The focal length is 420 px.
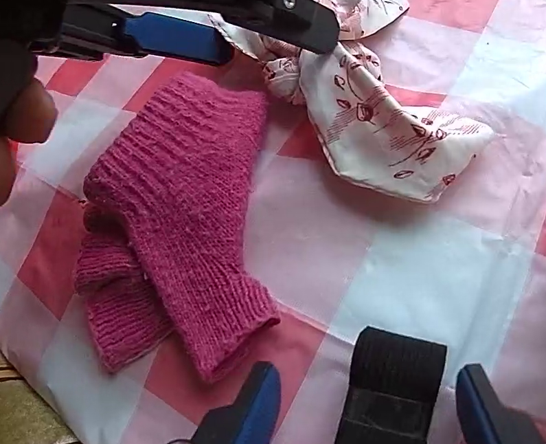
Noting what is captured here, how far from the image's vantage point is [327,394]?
5.17 inches

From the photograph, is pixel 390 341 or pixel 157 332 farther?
pixel 157 332

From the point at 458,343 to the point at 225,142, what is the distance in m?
0.114

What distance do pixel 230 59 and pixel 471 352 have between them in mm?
177

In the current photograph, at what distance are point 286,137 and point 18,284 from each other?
0.161 metres

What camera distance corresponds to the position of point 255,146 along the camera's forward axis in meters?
0.168

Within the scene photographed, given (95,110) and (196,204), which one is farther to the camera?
(95,110)

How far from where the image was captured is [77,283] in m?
0.160

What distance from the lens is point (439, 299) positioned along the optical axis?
0.437 ft

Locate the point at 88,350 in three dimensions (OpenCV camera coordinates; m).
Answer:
(-0.082, 0.052, 0.165)

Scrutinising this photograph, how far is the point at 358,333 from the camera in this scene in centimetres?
13.7

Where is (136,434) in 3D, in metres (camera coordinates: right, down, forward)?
(-0.058, 0.079, 0.145)

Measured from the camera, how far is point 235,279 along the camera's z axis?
14.3cm

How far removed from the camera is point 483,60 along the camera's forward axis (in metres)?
0.174

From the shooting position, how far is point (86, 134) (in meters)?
0.231

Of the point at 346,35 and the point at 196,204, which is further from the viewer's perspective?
the point at 346,35

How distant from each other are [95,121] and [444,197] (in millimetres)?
198
